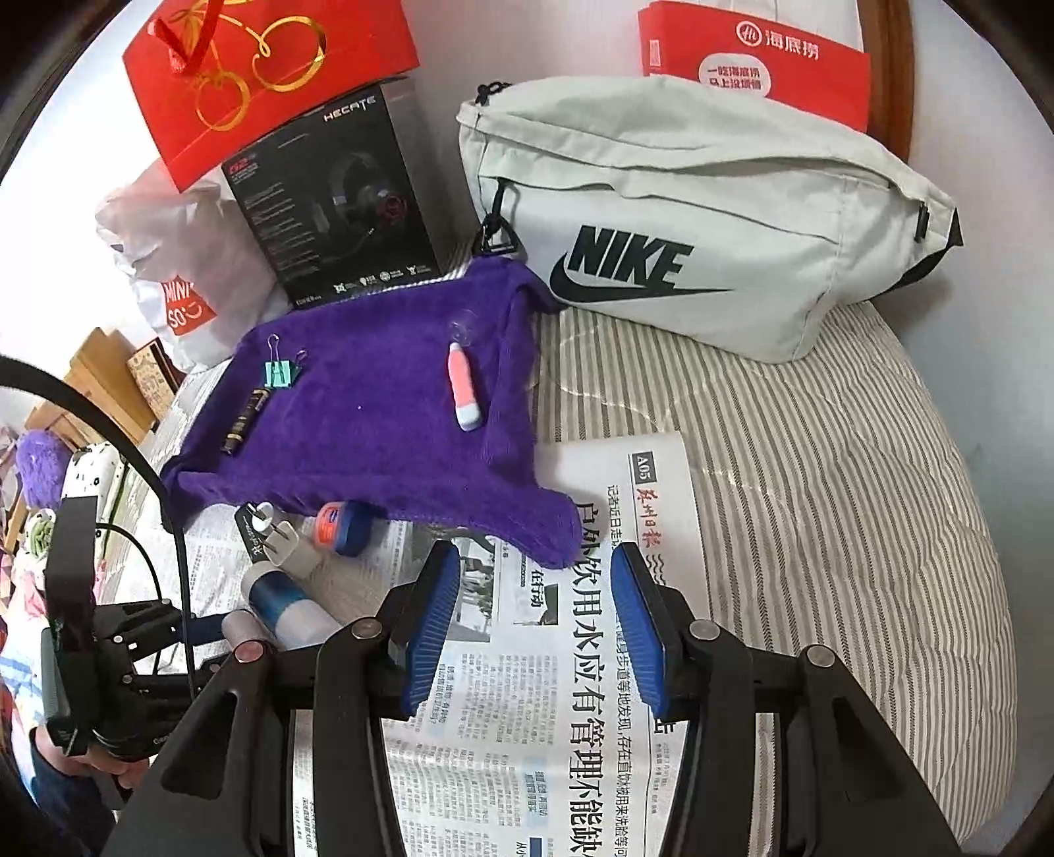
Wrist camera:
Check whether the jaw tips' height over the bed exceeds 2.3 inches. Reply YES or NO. YES.
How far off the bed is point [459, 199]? 2.3 inches.
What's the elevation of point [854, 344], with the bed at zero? 0.0 inches.
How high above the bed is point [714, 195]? 4.8 inches.
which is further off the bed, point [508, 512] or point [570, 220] Point [570, 220].
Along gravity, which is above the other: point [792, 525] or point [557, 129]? Point [557, 129].
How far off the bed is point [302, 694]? 5.6 inches.
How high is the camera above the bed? 8.4 inches.
